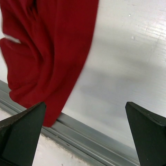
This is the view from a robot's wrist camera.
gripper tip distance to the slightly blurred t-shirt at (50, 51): 14 centimeters
